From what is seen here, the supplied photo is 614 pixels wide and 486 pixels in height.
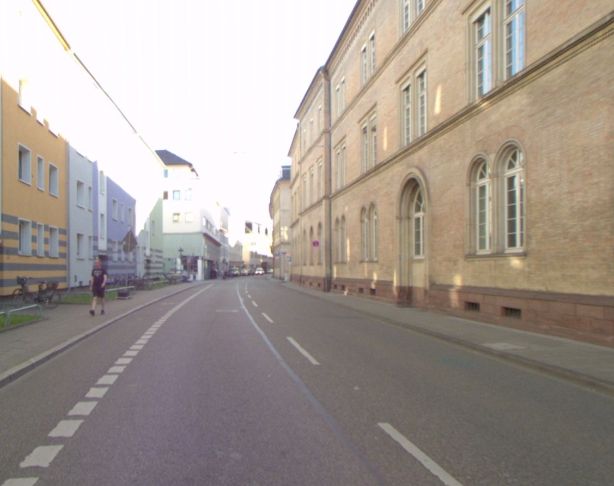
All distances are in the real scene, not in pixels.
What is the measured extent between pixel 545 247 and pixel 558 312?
4.74ft

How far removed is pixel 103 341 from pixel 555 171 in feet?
34.0

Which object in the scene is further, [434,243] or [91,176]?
[91,176]

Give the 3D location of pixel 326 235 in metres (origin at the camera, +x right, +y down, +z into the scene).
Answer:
(0.87, -0.43, 32.28)

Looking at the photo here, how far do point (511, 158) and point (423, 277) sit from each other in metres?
6.73

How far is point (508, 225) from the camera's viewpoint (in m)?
14.0

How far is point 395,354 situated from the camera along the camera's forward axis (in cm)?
1042

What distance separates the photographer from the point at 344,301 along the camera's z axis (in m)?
24.5

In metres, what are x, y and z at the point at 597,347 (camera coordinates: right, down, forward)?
(5.06, 1.94, 10.40)

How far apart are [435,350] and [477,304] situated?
390cm

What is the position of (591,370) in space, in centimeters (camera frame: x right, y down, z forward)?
(434, 205, 905)

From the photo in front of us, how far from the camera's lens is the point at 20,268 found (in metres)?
16.3

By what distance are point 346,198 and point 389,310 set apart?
10.5 meters

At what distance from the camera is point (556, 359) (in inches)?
393

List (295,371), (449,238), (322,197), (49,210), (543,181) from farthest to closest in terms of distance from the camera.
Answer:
1. (322,197)
2. (49,210)
3. (449,238)
4. (543,181)
5. (295,371)

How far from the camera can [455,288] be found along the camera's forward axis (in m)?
16.2

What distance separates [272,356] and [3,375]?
4669 mm

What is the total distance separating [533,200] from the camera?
1263 centimetres

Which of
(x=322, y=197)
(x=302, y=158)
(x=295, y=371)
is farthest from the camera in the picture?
(x=302, y=158)

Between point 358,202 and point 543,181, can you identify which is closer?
point 543,181

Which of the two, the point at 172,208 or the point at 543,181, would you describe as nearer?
the point at 543,181

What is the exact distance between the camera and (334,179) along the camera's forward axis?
31659 mm

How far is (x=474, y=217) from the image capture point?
15.4 m
